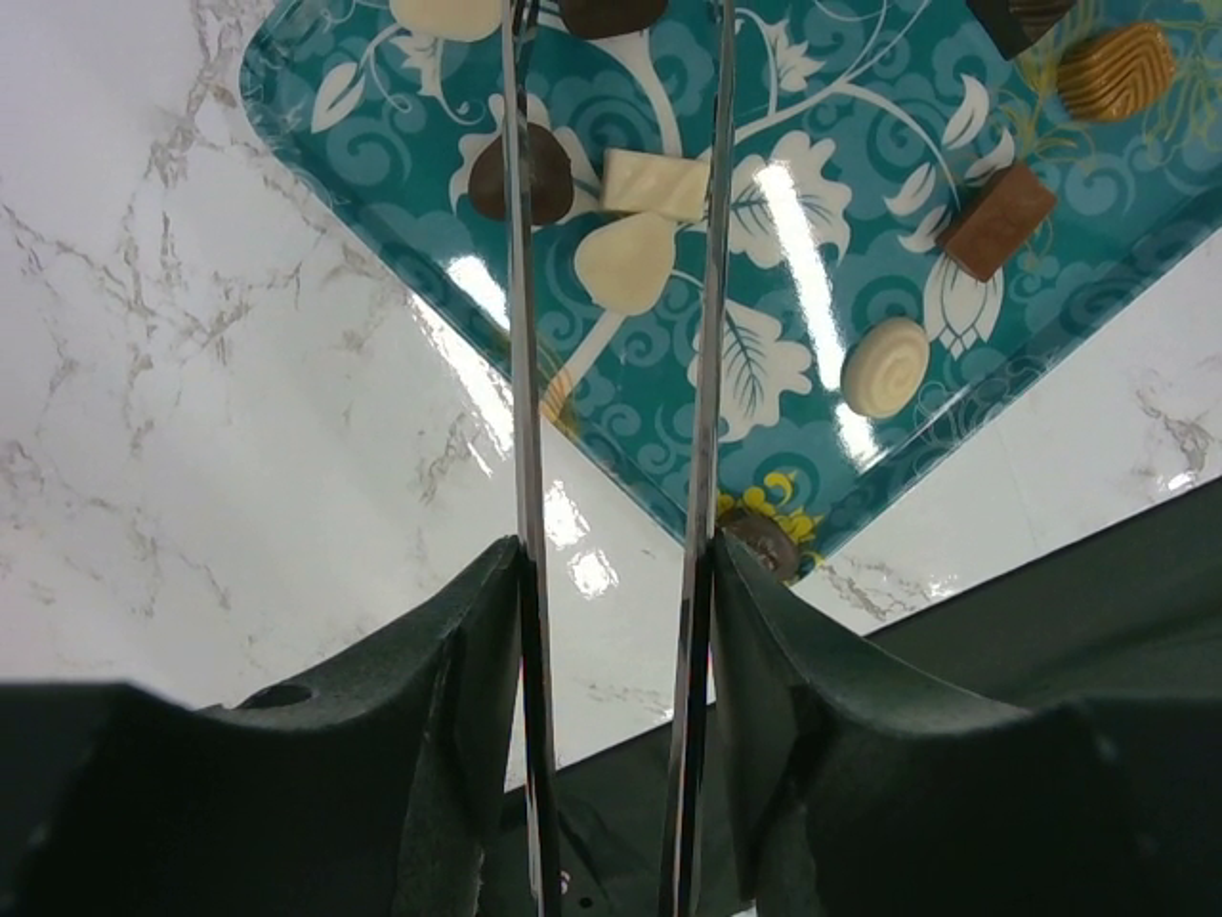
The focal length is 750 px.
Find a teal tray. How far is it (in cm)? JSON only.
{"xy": [881, 106], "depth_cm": 25.2}
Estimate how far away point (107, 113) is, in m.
0.246
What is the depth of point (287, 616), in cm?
30.8
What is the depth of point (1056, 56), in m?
0.250
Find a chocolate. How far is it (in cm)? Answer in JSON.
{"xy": [1007, 211], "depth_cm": 25.1}
